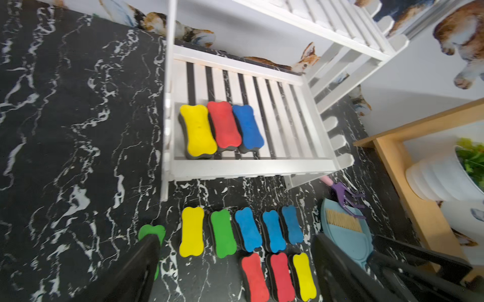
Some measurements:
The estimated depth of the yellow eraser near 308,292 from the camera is 32.0 centimeters.
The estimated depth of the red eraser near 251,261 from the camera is 30.5 centimeters.
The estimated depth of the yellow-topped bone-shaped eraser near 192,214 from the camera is 29.9 centimeters.
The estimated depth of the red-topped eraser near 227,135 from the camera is 22.9 centimeters.
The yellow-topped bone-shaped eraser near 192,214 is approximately 3.4 centimeters in width.
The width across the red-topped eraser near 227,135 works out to 3.2 centimeters.
